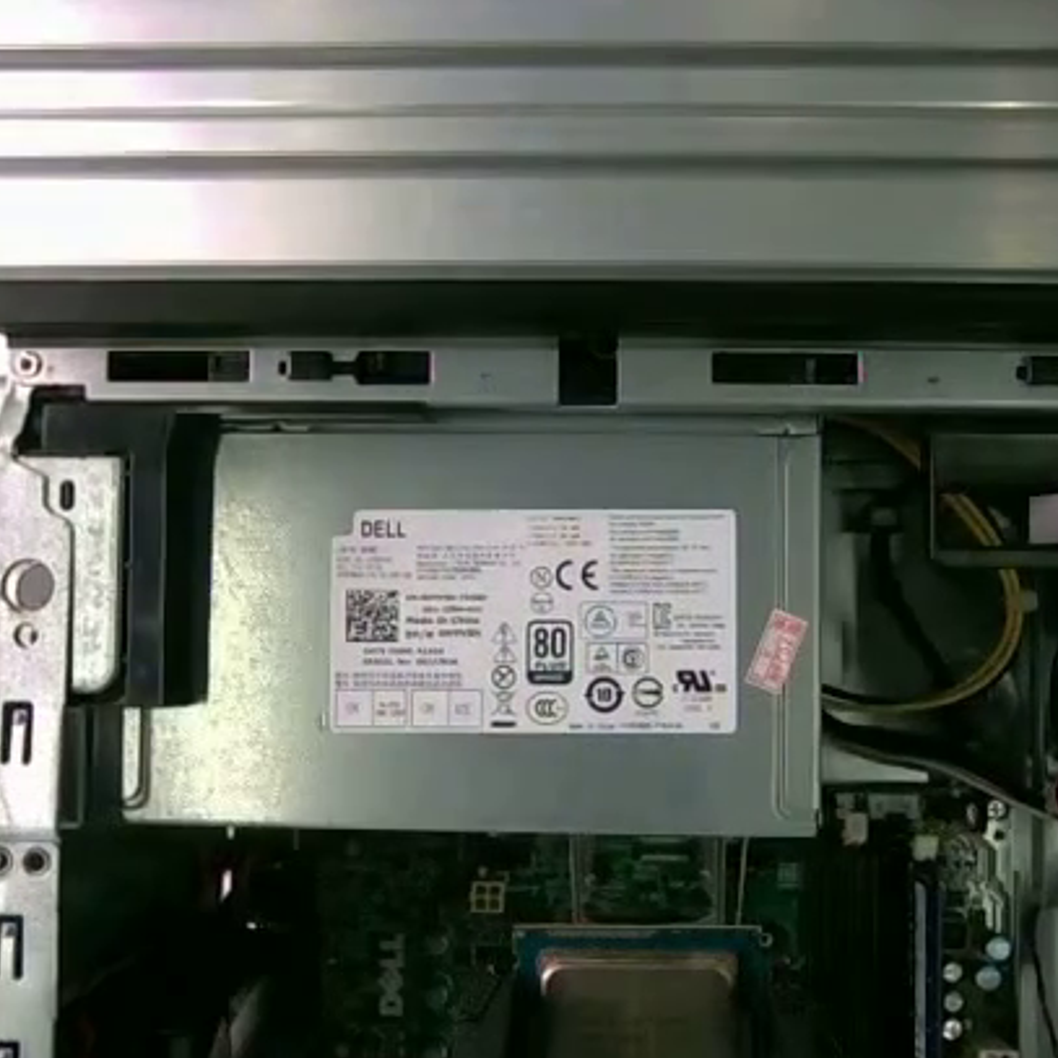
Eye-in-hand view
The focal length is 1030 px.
**Question:** Let me know whether the grey power supply box exceeds 100mm in width.
**Answer:** no

**Question:** The grey power supply box: how long? Roughly is fine.
**Answer:** roughly 116mm

**Question:** Tell me the distance from the viewpoint to the grey power supply box. Roughly is fine.
**Answer:** roughly 196mm

